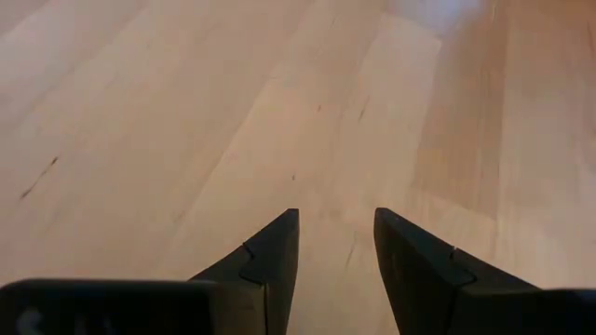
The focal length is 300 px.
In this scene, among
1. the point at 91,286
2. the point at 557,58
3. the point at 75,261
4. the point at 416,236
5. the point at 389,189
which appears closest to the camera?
the point at 91,286

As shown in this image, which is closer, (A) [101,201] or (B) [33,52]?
(A) [101,201]

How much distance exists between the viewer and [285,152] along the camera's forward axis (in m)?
0.152

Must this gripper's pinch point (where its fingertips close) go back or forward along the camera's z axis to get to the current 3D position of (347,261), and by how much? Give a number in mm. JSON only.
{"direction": "forward", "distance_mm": 23}

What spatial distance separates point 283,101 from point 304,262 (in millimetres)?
86

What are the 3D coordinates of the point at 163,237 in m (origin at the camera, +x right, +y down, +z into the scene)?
(-0.057, 0.028, 0.125)

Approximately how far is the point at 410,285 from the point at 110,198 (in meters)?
0.123

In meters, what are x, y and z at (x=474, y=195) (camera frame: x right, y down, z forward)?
(0.091, 0.013, 0.157)

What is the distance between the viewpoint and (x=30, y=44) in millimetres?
159

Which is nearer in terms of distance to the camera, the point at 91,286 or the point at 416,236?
the point at 91,286

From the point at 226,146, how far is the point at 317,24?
10.9 centimetres

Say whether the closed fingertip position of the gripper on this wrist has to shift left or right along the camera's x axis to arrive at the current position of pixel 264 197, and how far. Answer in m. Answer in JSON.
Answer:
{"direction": "left", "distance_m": 0.027}

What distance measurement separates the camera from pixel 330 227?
0.453 ft

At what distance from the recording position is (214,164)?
0.143 metres

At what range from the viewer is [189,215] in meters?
0.131

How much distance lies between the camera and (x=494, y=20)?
232 mm

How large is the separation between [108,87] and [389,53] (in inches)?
6.54

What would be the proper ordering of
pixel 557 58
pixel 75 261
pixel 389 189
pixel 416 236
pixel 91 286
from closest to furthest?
1. pixel 91 286
2. pixel 416 236
3. pixel 75 261
4. pixel 389 189
5. pixel 557 58

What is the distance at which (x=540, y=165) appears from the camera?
0.174 metres

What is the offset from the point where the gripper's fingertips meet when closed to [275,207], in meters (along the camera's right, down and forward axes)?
(-0.022, -0.002, 0.029)

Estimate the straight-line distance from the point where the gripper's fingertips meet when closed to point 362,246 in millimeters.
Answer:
36

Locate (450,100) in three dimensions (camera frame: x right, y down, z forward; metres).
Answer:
(0.092, -0.043, 0.185)

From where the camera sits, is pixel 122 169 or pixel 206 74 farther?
pixel 206 74

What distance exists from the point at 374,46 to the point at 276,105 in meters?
0.085

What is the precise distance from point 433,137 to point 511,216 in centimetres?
5.7

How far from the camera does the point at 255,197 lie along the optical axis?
0.139 metres

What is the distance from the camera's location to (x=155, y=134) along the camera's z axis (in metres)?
0.146
